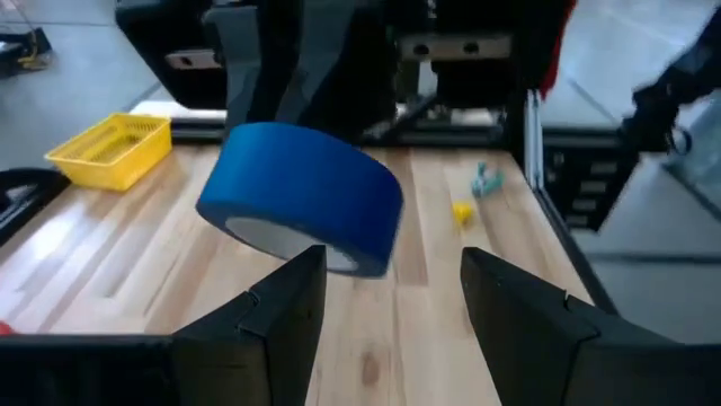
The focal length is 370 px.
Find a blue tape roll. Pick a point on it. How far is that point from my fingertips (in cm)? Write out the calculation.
Where the fingertips would meet: at (396, 270), depth ~ 11.0 cm
Blue tape roll: at (302, 199), depth ~ 9.3 cm
Forward = object depth - fingertip depth = 9.3 - 11.0 = -1.7 cm
Right of the fingertips ~ -2.5 cm
Down from the fingertips ~ -2.1 cm
Distance = sqrt(forward**2 + right**2 + down**2) = sqrt((-1.7)**2 + (-2.5)**2 + (-2.1)**2) = 3.7 cm
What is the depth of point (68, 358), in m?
0.04
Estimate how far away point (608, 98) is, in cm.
255.2
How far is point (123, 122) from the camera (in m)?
0.65
